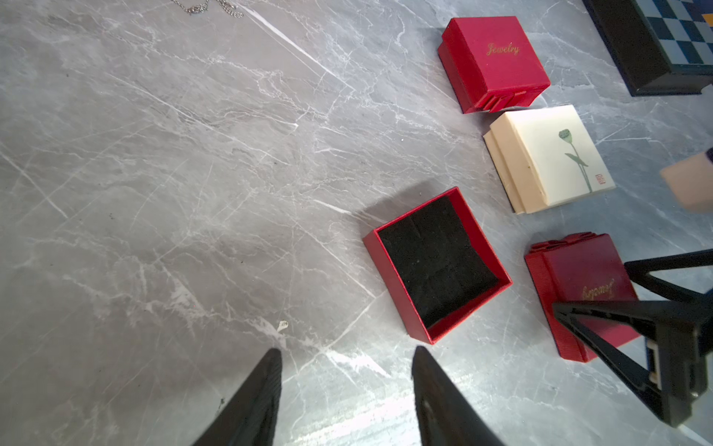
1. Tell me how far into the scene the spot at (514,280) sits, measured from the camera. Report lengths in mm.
228 millimetres
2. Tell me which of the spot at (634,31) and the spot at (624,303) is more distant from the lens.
The spot at (634,31)
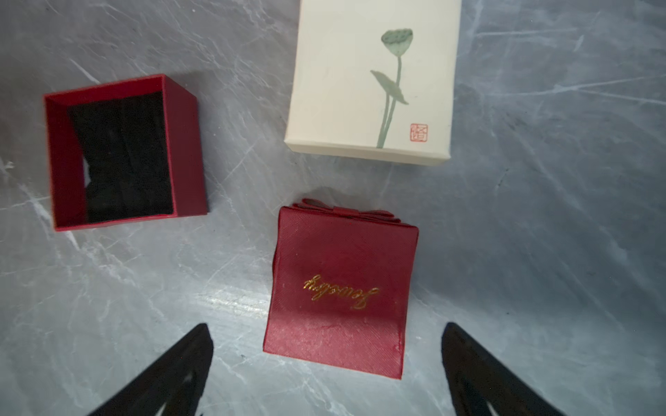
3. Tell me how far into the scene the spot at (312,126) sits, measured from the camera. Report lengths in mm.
126 millimetres
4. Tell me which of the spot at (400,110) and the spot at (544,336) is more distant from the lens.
The spot at (544,336)
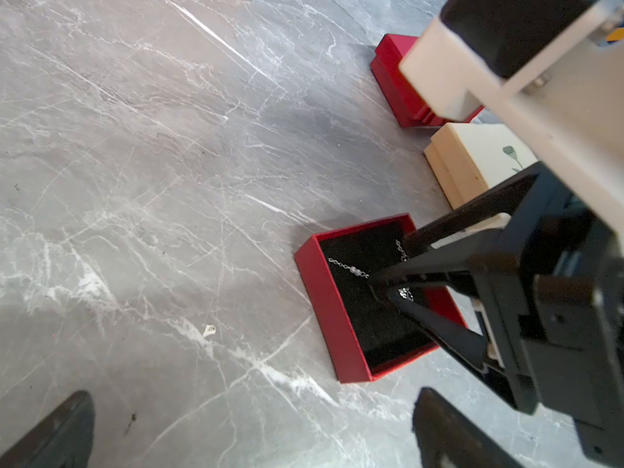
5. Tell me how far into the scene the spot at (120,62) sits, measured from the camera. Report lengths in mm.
227 millimetres
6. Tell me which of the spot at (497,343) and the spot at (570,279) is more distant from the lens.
The spot at (497,343)
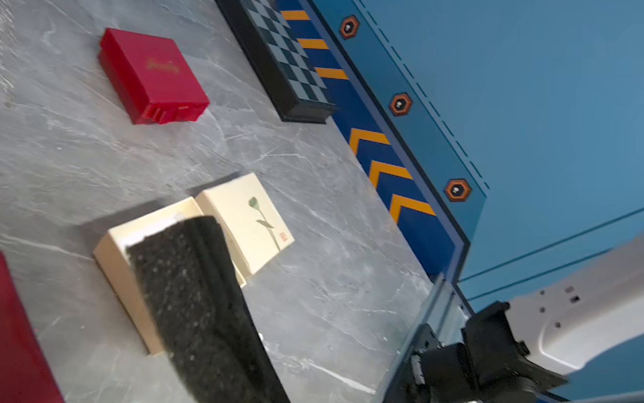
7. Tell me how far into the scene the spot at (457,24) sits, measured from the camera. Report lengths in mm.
711 millimetres
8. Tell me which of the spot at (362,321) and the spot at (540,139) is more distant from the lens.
The spot at (540,139)
